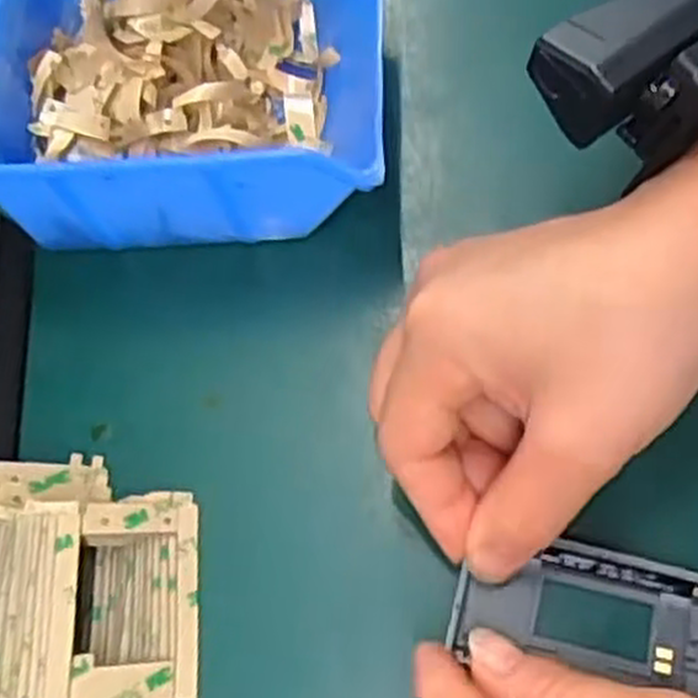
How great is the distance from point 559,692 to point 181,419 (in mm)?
135

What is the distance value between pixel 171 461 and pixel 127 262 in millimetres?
70

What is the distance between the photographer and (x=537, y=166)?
30.9cm

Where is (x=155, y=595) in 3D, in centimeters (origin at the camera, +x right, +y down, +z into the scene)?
(-5.4, 6.7, 27.7)

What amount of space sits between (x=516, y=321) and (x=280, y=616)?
11.5cm

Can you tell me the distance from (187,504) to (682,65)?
19.1cm

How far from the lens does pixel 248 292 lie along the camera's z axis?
1.012 feet

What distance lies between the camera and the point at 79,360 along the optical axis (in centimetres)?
30.9

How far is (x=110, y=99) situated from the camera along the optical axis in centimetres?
30.4

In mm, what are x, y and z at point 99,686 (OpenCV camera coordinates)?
(-64, 85, 261)

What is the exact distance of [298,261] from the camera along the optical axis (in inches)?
12.28

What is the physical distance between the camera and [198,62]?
0.320 m

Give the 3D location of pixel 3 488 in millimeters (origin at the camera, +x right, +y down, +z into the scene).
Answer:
(-97, 37, 276)

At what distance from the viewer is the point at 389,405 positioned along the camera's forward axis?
24.1cm

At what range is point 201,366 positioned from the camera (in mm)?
297

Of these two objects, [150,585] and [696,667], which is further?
[150,585]

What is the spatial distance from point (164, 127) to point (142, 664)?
0.162 meters

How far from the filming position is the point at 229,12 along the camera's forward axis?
32.1cm

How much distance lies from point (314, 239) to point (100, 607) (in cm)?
12.9
